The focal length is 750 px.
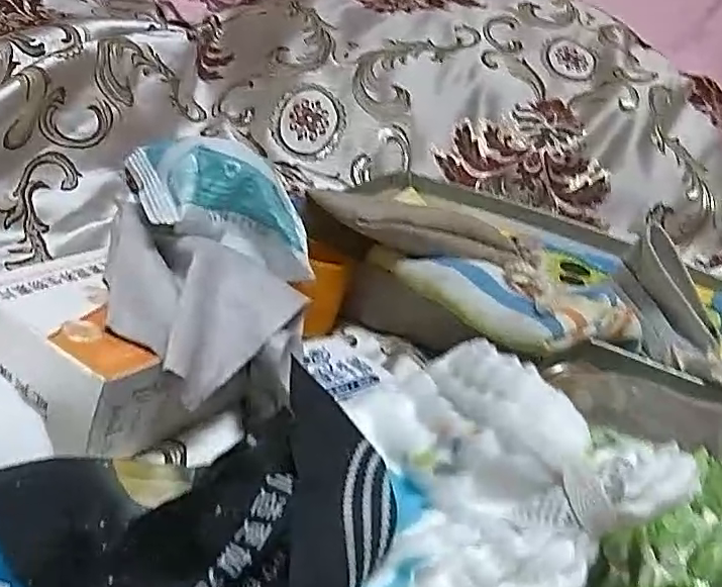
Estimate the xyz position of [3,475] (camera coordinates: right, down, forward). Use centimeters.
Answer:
(-10.0, 5.0, 18.9)

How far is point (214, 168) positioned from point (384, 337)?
5.30 inches

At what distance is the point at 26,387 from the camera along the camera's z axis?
0.245 metres

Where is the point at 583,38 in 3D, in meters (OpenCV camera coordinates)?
(0.254, -0.287, 0.781)

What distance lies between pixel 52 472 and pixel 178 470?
52mm

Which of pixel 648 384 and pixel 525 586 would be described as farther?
pixel 648 384

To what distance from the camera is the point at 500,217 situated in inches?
24.59

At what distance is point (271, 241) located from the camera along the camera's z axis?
0.326 meters

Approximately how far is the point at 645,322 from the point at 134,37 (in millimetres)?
440

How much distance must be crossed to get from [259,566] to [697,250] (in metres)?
0.600

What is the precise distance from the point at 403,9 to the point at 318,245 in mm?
484

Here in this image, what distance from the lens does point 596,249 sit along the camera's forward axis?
1.982 ft

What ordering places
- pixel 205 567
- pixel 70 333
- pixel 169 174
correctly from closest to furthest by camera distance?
1. pixel 205 567
2. pixel 70 333
3. pixel 169 174

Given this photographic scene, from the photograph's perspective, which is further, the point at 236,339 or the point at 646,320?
the point at 646,320

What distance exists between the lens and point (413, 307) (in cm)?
38.6

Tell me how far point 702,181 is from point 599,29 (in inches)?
9.27

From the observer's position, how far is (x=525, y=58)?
74.7cm

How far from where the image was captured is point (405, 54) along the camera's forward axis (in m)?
0.724

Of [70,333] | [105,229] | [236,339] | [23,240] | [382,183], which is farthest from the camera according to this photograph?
[382,183]

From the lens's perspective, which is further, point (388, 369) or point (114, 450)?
point (388, 369)

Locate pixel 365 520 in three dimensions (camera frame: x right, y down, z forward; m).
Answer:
(0.002, 0.064, 0.206)

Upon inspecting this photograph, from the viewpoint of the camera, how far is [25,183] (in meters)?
0.412

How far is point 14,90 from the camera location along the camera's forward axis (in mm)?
387
